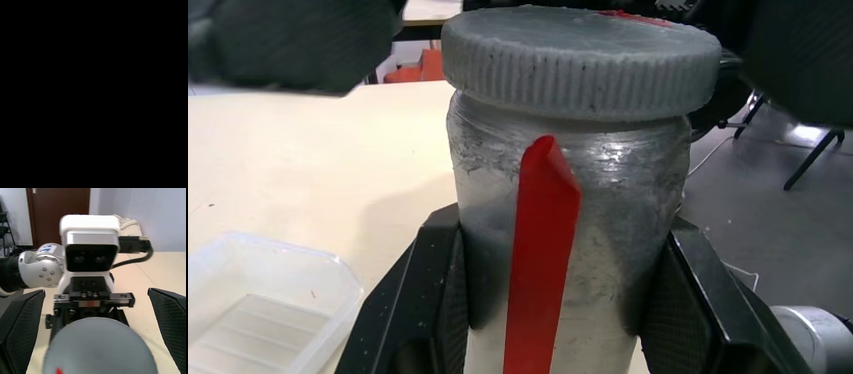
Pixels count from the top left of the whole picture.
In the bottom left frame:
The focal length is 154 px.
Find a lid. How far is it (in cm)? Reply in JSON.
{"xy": [99, 346], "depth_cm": 6.8}
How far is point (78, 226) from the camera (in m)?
0.114
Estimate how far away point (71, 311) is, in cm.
13.9
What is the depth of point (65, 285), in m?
0.154
